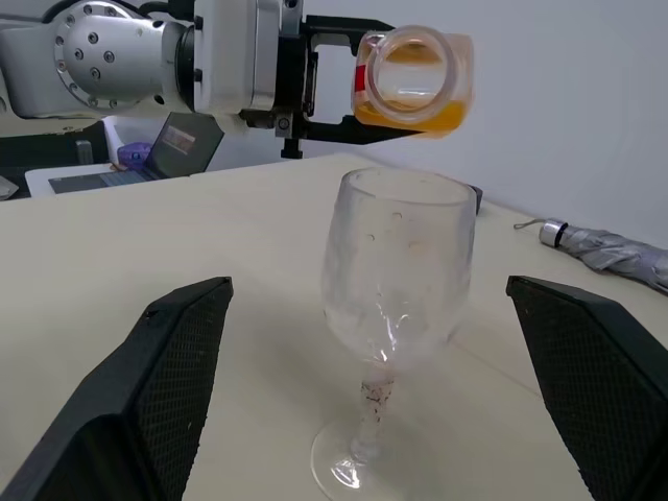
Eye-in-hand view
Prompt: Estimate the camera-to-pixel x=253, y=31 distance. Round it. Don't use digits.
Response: Nineteen centimetres

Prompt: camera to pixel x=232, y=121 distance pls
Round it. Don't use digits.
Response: Twenty-three centimetres

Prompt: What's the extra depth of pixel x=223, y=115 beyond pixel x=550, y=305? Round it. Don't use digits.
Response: Fourteen centimetres

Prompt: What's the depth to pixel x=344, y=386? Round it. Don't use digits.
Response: Thirty centimetres

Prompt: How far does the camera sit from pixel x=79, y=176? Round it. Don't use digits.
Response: Ninety-three centimetres

